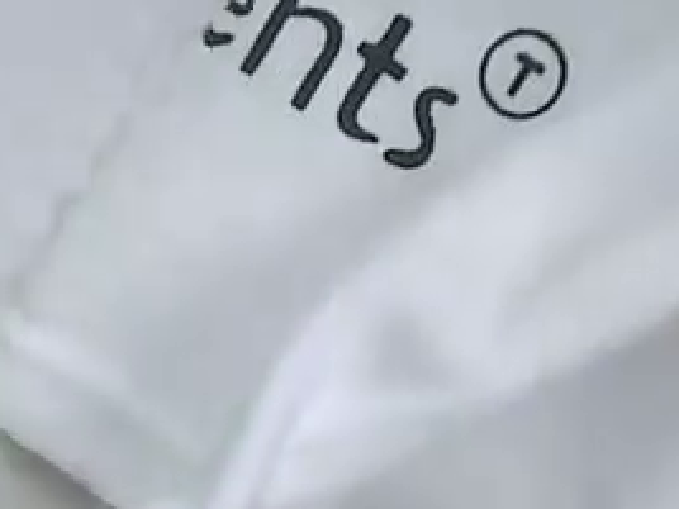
Question: What's the camera's distance to the white shirt at column 619, row 446?
Answer: 179 mm

Question: Tell me how far into the scene pixel column 320, row 267 sits, measured from the camera.
Answer: 174 mm

Question: How far is pixel column 393, row 165 away from the white shirt at column 619, row 446?
Answer: 55 mm

Question: What depth does the camera see pixel column 447, row 1 at?
Answer: 179 mm

Question: Depth reading at pixel column 480, row 102?
Answer: 176 mm

Question: How far does pixel column 355, row 94 lie from the point of view of this shot?
Answer: 179 mm

Question: what is distance of pixel column 373, row 165 to the camera
Answer: 176 mm

